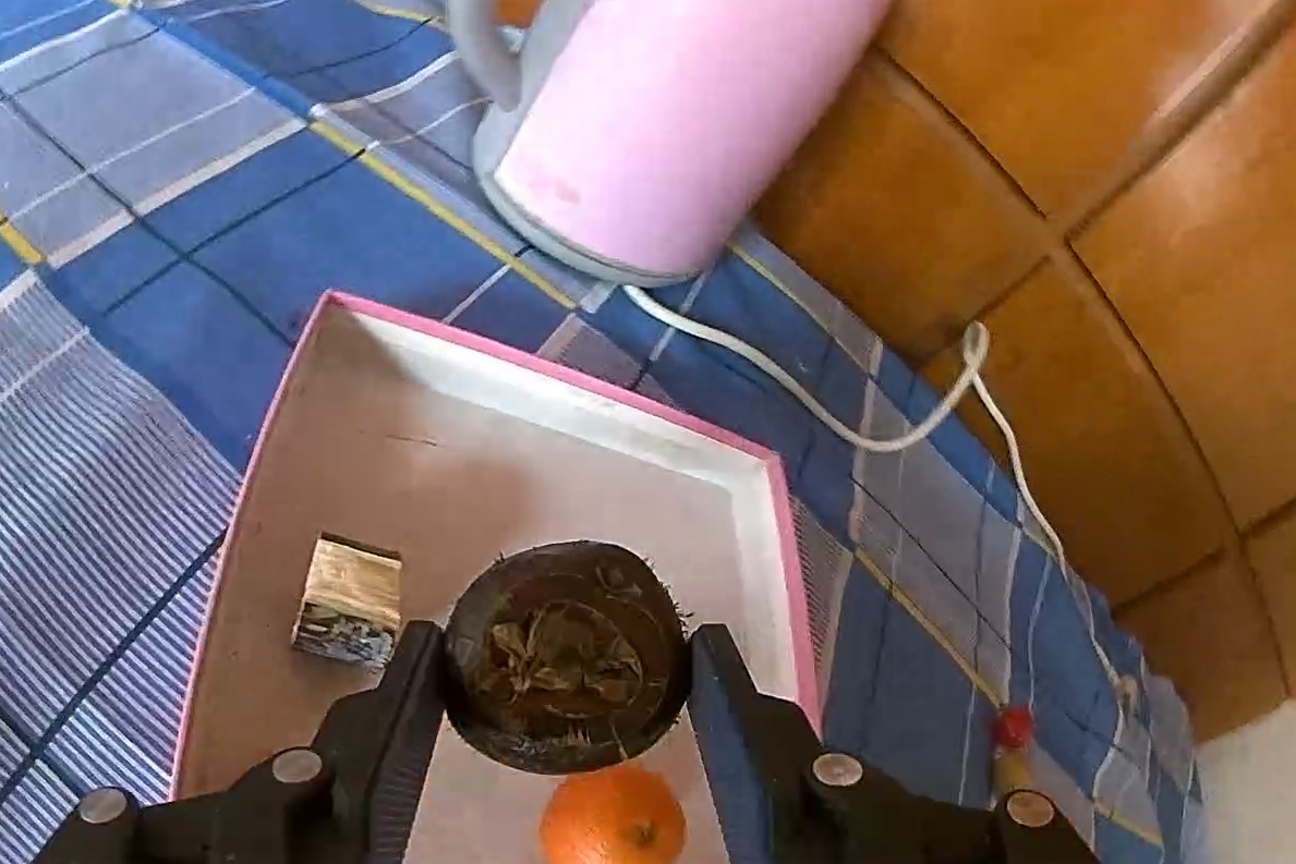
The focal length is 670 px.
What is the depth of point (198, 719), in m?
0.130
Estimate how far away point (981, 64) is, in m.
0.312
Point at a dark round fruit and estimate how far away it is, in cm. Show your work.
Position in the image: (566, 668)
Edges: (444, 673), (687, 644)
Size in pixels = √((687 - 444)² + (673 - 644)²) = 245 px
Actual size ≈ 3.8 cm
Distance from the camera = focal length · actual size / size in pixels = 670 · 3.8 / 245 = 10.4 cm
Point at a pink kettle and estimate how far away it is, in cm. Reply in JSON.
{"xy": [705, 20], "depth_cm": 21.5}
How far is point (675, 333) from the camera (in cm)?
32.2
